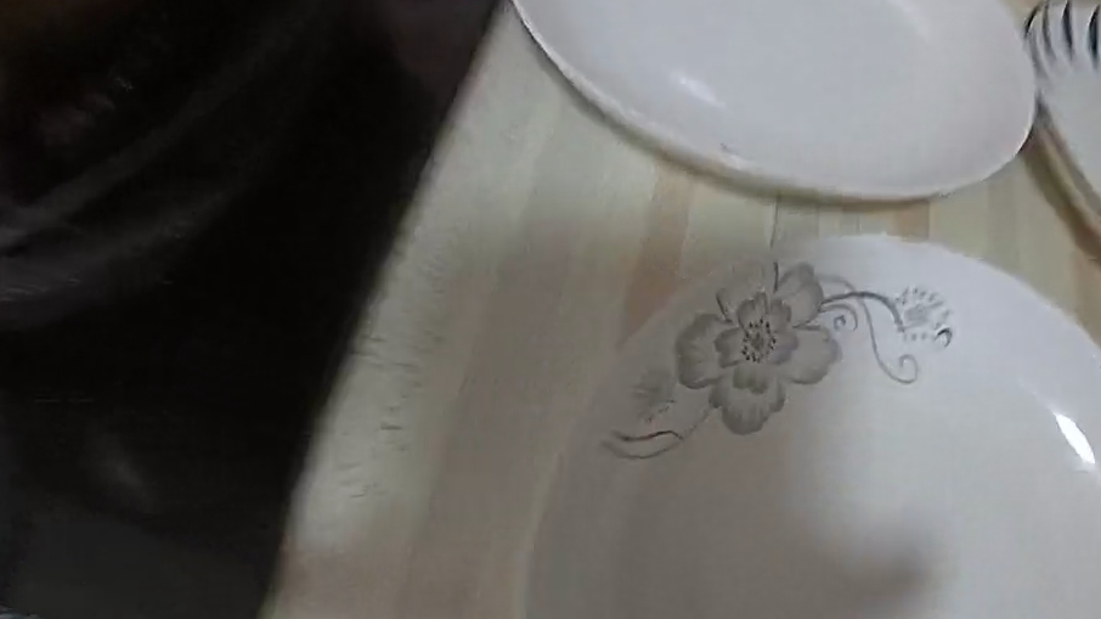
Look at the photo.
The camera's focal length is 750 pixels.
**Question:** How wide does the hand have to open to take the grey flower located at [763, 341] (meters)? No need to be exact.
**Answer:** about 0.03 m

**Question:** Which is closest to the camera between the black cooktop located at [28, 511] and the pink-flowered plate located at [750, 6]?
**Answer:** the black cooktop

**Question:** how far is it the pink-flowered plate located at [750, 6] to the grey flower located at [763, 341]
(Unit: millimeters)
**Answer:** about 150 mm

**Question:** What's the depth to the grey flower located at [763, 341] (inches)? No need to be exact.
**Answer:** about 8 in

